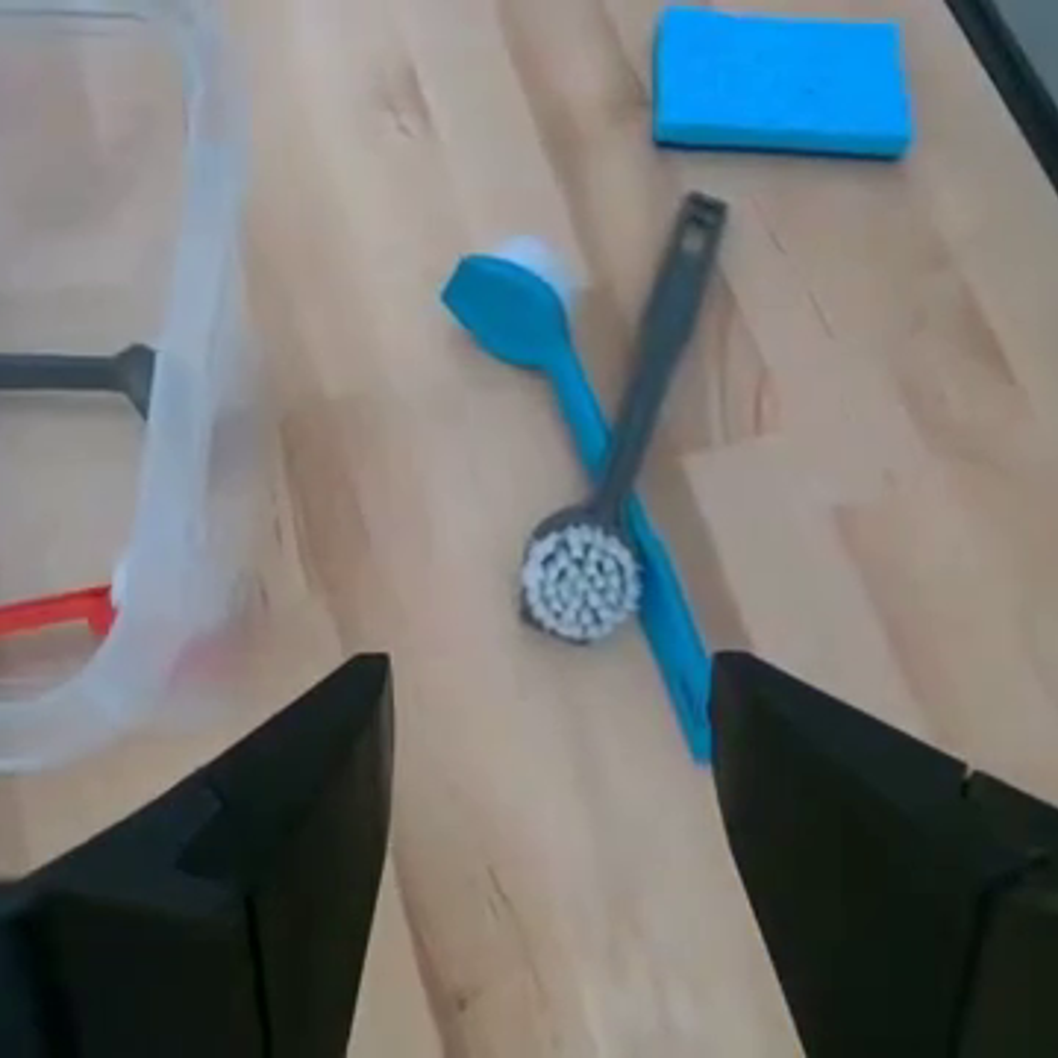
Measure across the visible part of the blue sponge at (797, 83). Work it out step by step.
Real span ≈ 10.3 cm
Edge pixels: (657, 76), (907, 89)
Span in the image = sqrt((907 - 657)^2 + (89 - 76)^2) = 250 px
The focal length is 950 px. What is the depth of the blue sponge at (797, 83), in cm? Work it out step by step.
Depth = focal length * real span / span in the image = 950 * 10.3 / 250 = 39.1 cm
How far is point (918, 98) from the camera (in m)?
0.409
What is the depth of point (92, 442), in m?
0.355
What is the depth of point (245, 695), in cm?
32.5
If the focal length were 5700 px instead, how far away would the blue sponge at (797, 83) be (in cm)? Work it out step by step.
Depth = focal length * real span / span in the image = 5700 * 10.3 / 250 = 234.8 cm
